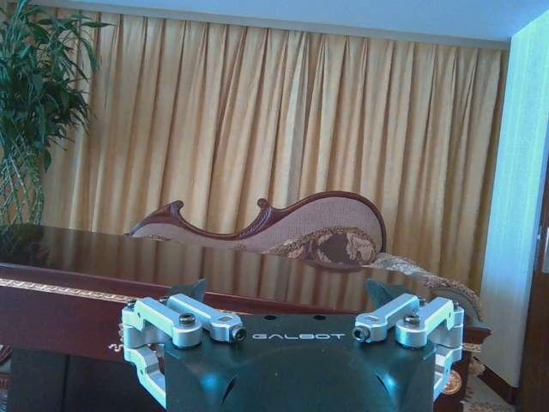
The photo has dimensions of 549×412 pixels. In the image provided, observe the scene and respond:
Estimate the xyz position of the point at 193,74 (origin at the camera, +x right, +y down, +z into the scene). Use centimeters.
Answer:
(-63.3, -109.8, 273.8)

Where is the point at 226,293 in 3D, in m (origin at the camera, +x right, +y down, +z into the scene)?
(-0.077, 0.146, 0.579)

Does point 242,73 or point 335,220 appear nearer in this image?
point 335,220

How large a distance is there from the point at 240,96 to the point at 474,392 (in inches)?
101.40

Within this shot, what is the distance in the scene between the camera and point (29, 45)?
77.74 inches

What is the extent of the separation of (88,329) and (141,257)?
0.20 meters

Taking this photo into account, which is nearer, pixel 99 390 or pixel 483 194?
pixel 99 390

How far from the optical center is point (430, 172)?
270.1 cm

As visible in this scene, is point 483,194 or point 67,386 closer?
point 67,386

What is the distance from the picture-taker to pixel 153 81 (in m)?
2.74

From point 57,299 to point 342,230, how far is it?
1.54 meters

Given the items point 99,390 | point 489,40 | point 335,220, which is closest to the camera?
point 99,390

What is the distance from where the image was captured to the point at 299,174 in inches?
107.11

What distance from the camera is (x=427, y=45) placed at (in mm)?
2669

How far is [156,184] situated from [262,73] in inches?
49.13

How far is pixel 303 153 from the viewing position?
2.73 meters

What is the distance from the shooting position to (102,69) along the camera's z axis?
2.75 m

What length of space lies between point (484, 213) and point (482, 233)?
0.16 metres

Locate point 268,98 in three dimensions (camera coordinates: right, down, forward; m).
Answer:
(-0.022, -0.890, 2.712)

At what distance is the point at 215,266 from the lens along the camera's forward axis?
2.510 ft

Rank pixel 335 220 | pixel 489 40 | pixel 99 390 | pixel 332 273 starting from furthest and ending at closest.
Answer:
pixel 489 40 → pixel 335 220 → pixel 99 390 → pixel 332 273

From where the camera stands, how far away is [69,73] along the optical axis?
93.07 inches

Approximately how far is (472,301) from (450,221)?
158.8 cm
